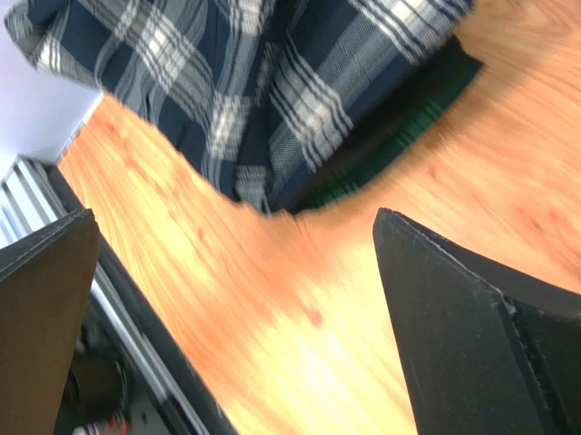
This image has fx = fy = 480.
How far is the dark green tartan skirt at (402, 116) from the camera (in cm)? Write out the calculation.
Real size ≈ 16.6 cm
Edges: (301, 210), (469, 55)
Size in pixels = √((469 - 301)² + (210 - 55)²) = 229 px
Depth = focal length × real size / size in pixels = 480 × 16.6 / 229 = 34.8 cm
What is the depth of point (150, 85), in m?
0.370
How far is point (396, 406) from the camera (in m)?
0.326
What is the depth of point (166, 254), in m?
0.459
